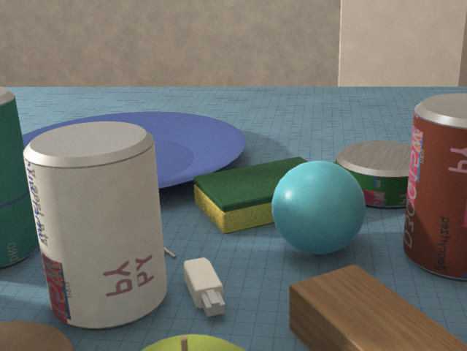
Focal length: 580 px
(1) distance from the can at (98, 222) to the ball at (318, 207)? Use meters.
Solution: 0.146 m or so.
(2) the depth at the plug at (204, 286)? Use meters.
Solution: The plug at (204, 286) sits about 0.360 m away.
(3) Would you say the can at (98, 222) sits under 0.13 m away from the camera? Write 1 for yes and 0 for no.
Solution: 0
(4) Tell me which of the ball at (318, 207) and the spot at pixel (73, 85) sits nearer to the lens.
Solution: Pretty sure it's the ball at (318, 207).
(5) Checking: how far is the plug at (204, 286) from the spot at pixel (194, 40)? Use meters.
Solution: Close to 2.661 m.
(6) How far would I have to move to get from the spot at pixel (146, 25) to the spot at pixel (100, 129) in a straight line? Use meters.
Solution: 2.718 m
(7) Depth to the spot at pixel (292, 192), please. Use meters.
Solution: The depth is 0.391 m.
